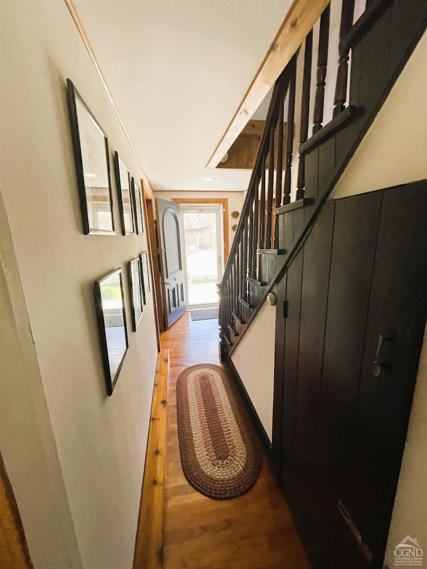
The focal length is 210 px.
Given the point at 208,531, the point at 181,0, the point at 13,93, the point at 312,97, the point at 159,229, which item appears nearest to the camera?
the point at 13,93

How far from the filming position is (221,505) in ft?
4.13

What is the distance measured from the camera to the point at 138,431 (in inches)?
51.0

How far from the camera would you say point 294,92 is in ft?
3.25

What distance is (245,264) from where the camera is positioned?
1.74 metres

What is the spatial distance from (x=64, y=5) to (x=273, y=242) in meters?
1.27

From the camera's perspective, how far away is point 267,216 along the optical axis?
1.31 metres

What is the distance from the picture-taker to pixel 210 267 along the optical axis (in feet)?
14.8

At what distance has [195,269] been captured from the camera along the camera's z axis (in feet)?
14.6

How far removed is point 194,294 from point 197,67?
382cm

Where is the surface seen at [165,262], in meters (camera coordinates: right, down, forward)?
(-0.78, -0.36, 3.45)

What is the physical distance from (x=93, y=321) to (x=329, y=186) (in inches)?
38.3

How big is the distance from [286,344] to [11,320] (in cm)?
108

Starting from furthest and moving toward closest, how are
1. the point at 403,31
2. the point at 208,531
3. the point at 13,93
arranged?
the point at 208,531
the point at 403,31
the point at 13,93

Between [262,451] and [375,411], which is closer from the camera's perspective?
[375,411]

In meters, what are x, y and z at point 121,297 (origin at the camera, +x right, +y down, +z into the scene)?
(-0.47, 0.06, 1.09)

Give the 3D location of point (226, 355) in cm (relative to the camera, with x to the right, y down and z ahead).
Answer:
(16, 86, 258)

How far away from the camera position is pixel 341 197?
2.48 feet

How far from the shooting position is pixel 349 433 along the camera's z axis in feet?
2.34

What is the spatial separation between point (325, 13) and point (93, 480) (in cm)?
171

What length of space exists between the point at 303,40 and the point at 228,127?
29.4 inches

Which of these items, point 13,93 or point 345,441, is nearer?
point 13,93

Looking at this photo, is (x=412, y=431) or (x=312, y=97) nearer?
(x=412, y=431)
